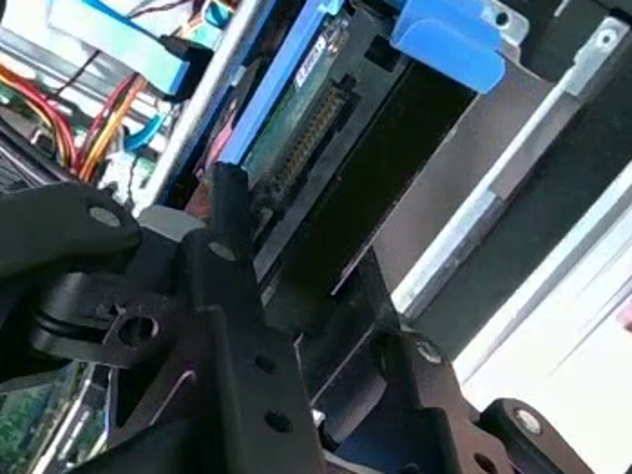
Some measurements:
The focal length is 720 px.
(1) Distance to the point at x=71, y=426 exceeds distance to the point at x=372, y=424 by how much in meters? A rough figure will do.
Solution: 0.22 meters behind.
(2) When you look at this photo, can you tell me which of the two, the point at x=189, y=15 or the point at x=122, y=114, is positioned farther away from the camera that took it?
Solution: The point at x=189, y=15 is the more distant one.
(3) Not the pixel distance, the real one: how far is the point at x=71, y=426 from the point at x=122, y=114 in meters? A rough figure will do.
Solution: Around 0.16 meters, point to point.
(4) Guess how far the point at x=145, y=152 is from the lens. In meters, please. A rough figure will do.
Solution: 0.30 meters.
